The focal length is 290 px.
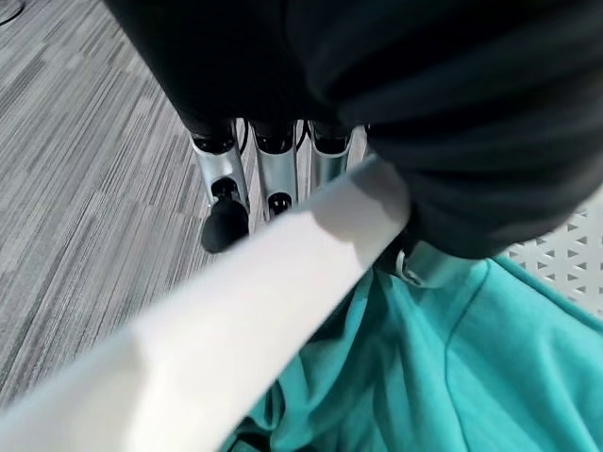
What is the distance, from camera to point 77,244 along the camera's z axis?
65.2 centimetres

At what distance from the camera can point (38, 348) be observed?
540mm

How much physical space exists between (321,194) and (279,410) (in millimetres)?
75

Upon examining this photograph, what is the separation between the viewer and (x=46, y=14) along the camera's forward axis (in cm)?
91.3

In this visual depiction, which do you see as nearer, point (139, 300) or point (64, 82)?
point (139, 300)

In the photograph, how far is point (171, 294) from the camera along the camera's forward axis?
63 millimetres

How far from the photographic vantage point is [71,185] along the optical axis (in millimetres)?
710

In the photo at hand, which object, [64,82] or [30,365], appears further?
[64,82]

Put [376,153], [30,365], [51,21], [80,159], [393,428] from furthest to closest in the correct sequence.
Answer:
[51,21]
[80,159]
[30,365]
[393,428]
[376,153]

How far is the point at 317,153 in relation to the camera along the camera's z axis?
0.134 meters

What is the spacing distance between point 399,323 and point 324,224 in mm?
56

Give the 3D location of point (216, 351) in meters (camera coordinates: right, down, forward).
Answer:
(-0.017, 0.025, 0.057)

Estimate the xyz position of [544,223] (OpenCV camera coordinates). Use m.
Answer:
(0.048, -0.001, 0.057)

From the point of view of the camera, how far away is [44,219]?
25.74 inches

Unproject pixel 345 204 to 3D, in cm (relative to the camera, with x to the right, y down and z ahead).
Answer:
(1.3, -0.6, 8.5)

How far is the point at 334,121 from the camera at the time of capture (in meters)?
0.088

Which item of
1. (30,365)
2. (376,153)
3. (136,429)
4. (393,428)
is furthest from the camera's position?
(30,365)

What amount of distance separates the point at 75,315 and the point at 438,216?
28.72 inches

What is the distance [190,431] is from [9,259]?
2.559 ft

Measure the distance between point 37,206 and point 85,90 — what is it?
378mm

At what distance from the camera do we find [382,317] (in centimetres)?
10.9

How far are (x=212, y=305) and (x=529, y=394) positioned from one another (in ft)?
0.393

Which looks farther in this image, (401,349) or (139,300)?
(139,300)
